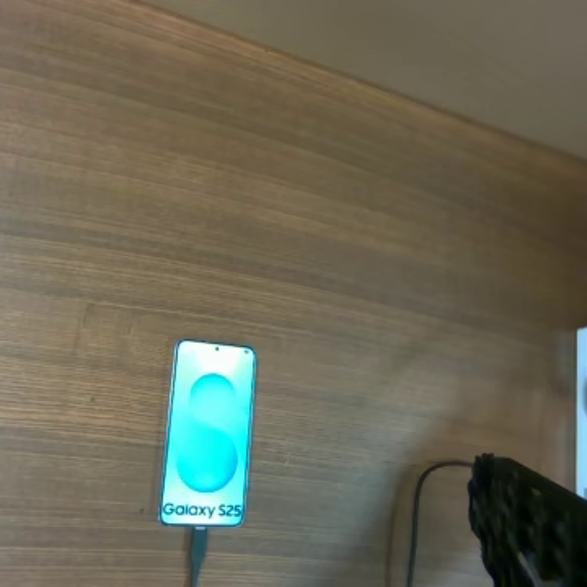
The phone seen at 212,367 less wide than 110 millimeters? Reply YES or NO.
YES.
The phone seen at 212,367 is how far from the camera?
44.1 centimeters.
